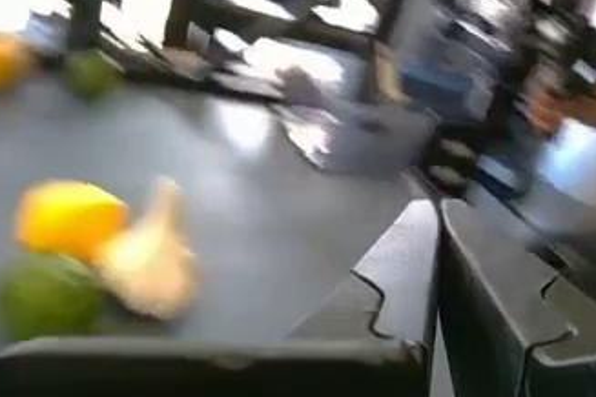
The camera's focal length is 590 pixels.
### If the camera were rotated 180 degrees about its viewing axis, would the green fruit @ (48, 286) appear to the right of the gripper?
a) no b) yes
b

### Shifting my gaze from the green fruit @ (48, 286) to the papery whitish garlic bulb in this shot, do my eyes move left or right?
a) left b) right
b

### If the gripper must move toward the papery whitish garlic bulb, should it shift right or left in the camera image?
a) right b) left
b

